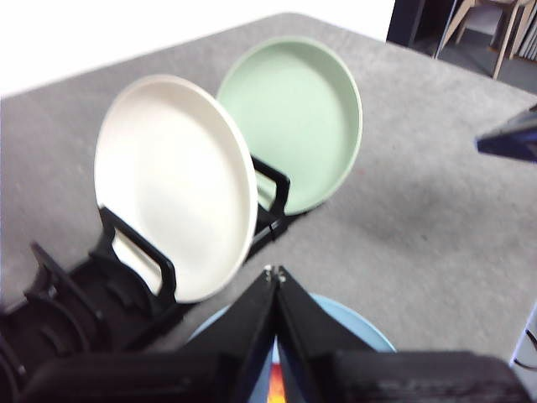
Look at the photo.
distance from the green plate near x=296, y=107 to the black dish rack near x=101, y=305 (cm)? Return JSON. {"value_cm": 29.3}
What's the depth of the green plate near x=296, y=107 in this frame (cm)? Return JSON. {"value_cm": 44.6}
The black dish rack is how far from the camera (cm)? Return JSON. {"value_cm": 35.7}
